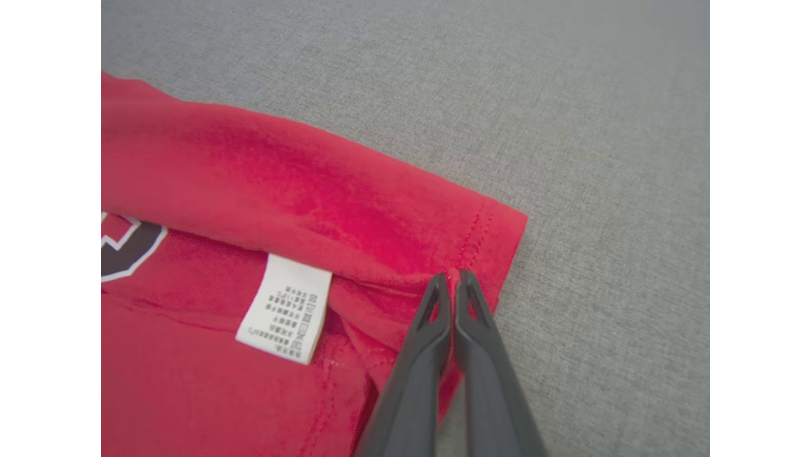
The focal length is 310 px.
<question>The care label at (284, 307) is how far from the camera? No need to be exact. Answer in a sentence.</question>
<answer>The scene depth at the care label at (284, 307) is 4 in.</answer>
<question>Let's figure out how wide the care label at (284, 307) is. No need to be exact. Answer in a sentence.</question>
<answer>The width across the care label at (284, 307) works out to 1 in.</answer>
